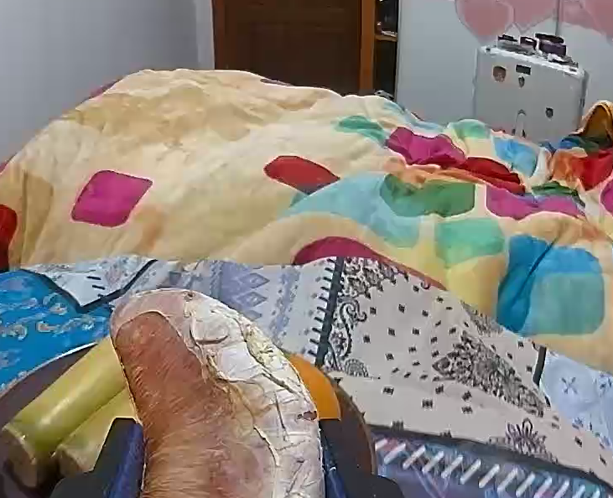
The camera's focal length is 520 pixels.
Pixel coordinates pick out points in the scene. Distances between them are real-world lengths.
The distance of the spot at pixel 290,434 from the spot at pixel 599,80 is about 6.7 feet.
In the real scene, the spot at pixel 263,311 and the spot at pixel 420,98 are separated by 5.6 feet, point to point.
Between the spot at pixel 198,65 and the spot at pixel 397,403, the distance is 9.1 feet.
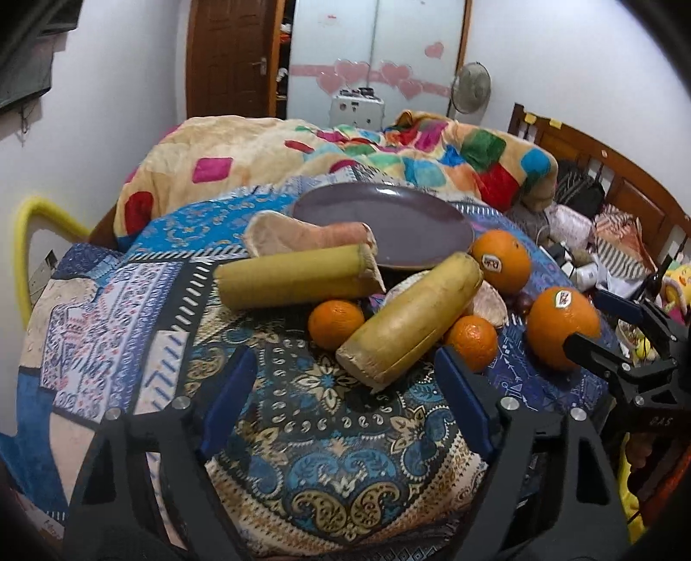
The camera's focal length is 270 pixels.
The distance of the spot at pixel 371,154 from the spot at pixel 405,426 is about 2.2 feet.
In the real scene, the spot at pixel 463,442 and the spot at pixel 334,283 are separated by 0.4 feet, point to point.
Between the spot at pixel 371,151 and the spot at pixel 496,360, the distance is 2.2 feet.
